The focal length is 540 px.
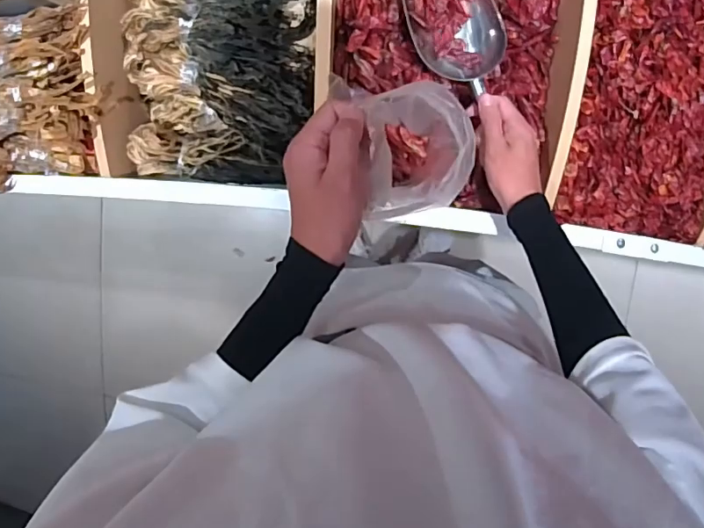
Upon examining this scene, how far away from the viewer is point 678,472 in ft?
1.037

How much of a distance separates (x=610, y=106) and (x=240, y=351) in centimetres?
47.0

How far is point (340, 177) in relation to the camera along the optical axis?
36.5cm

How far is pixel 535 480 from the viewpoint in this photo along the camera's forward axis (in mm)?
277

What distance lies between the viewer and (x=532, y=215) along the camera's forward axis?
1.674 feet

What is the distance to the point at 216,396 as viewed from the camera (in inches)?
15.55

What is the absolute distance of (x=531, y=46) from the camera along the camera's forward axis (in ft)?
1.847

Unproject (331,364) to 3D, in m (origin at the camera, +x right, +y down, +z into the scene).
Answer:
(-0.014, 0.070, 0.376)

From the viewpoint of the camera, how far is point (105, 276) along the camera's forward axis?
157.8 centimetres

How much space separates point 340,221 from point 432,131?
0.212 m

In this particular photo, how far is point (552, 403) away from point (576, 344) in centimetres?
9.9

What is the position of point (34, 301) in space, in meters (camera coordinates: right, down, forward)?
(-1.079, 0.119, 1.619)

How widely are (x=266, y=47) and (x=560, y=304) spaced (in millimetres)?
422

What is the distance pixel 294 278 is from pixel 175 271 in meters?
1.323

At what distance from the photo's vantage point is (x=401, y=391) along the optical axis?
33.6cm

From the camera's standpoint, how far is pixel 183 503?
0.260 m

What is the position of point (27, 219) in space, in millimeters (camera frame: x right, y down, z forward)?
(-1048, -156, 1531)
